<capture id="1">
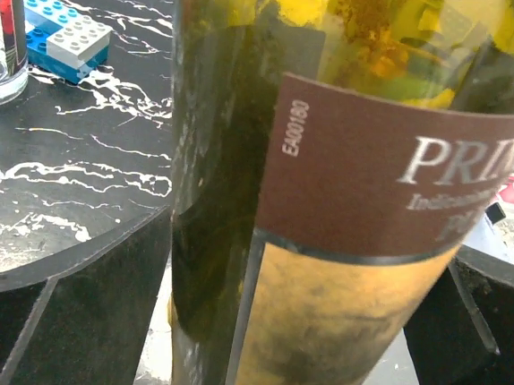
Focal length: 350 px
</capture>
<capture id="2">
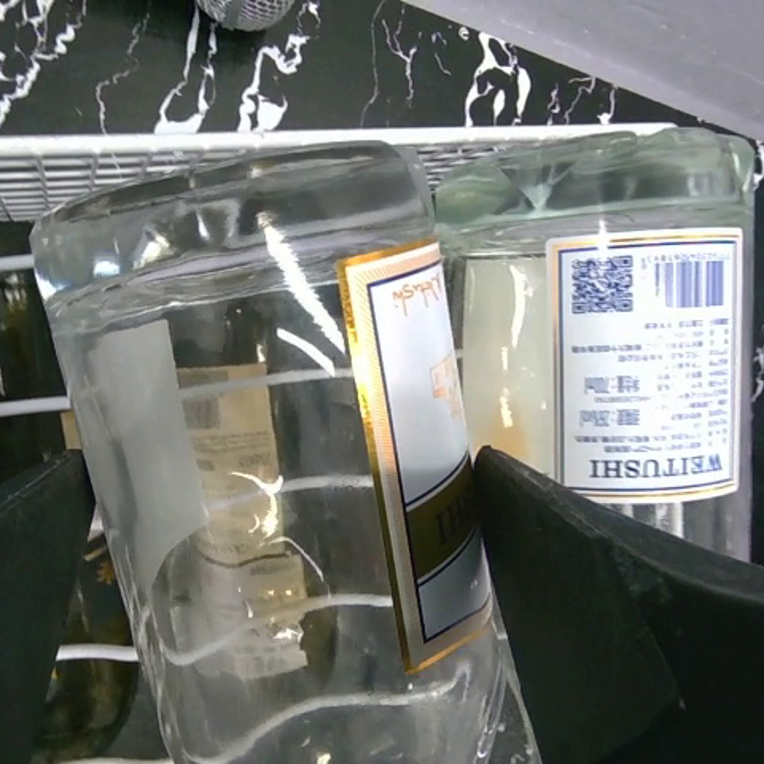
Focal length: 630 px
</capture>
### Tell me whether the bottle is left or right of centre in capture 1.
Right

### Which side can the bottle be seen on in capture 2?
Left

